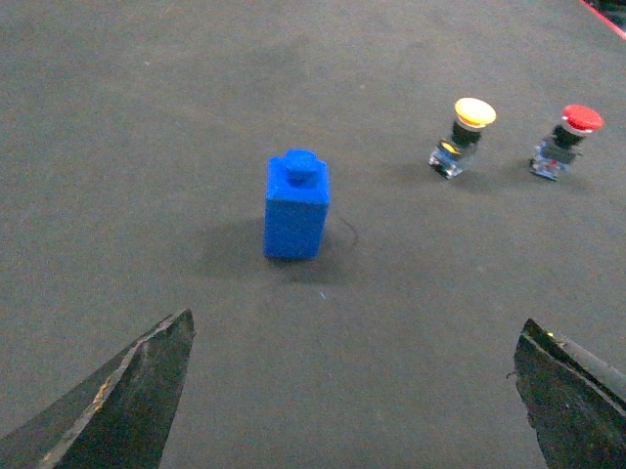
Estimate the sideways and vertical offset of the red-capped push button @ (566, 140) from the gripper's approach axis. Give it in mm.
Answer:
263 mm to the right, then 52 mm down
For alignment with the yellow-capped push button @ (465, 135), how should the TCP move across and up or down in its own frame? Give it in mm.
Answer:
140 mm to the right, then 39 mm down
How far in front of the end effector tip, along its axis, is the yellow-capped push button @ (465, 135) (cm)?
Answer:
32.8 cm
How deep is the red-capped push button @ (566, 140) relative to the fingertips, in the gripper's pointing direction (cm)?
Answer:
35.4 cm
